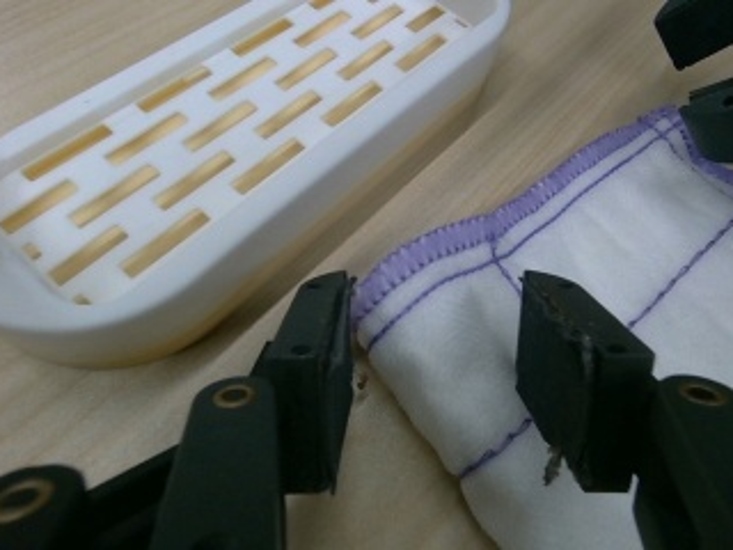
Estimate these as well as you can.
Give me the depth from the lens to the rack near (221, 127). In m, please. Maybe 0.131 m.
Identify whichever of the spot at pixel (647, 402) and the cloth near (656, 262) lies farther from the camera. The cloth near (656, 262) is the more distant one.
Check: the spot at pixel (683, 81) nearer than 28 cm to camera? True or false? True.
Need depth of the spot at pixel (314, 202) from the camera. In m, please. About 0.118 m from the camera.
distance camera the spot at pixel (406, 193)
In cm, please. 14.1 cm, roughly.
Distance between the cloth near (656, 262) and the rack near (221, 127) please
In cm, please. Straight line: 12.6 cm.
